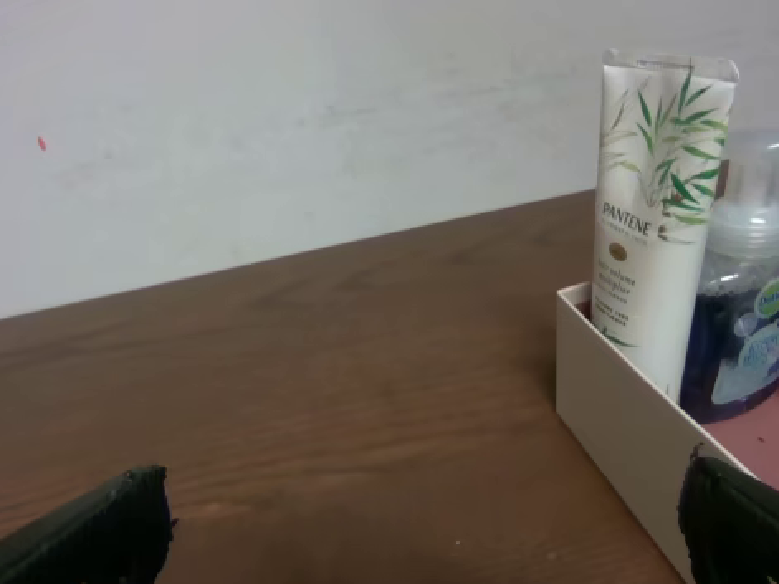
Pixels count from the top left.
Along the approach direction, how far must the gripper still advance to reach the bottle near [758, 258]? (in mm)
183 mm
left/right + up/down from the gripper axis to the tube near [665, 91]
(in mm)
right by 103 mm and up by 52 mm
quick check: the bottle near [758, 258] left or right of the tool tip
right
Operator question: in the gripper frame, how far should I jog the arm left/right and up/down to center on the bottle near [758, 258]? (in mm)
right by 176 mm and down by 29 mm
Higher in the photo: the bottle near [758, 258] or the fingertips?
the bottle near [758, 258]
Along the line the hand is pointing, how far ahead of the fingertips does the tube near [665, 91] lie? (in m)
0.162 m
